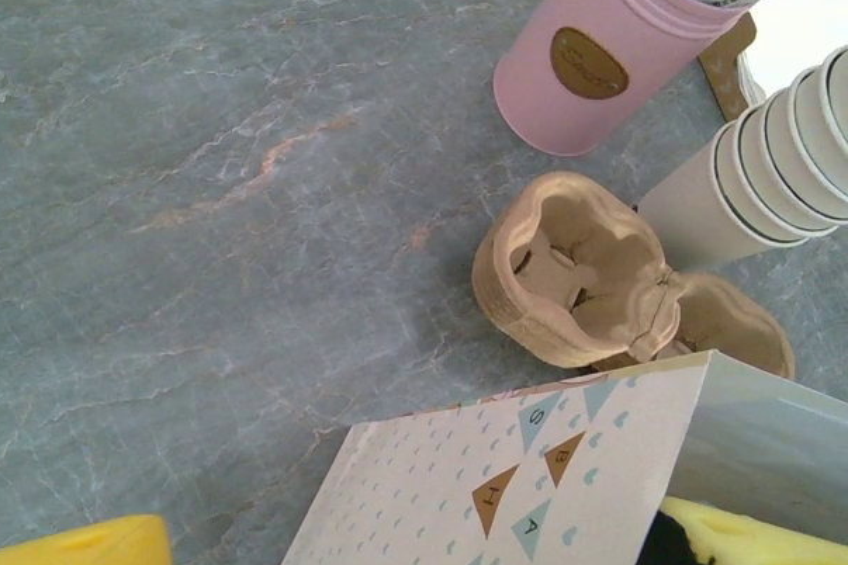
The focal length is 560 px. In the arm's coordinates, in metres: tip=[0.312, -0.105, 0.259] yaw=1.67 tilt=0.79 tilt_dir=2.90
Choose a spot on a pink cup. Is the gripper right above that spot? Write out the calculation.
Pink cup: pixel (599, 47)
Going straight down, the gripper lands at: (265, 495)
Error right in the image ≈ 0.178 m
Error up in the image ≈ 0.266 m
Image right, in the arm's axes = (cos(yaw), sin(yaw)) = (cos(1.67), sin(1.67)) = (-0.099, 0.995)
Image up, in the arm's axes = (-sin(yaw), cos(yaw)) = (-0.995, -0.099)
Move = error right × image right + error up × image up = 0.178 × (-0.099, 0.995) + 0.266 × (-0.995, -0.099) = (-0.282, 0.151) m
New position = tip + move = (0.312, -0.105) + (-0.282, 0.151) = (0.030, 0.046) m
Distance to move = √((-0.282)² + 0.151²) = 0.320 m
Lined up (within 0.02 m)? 0.320 ≥ 0.02, so no
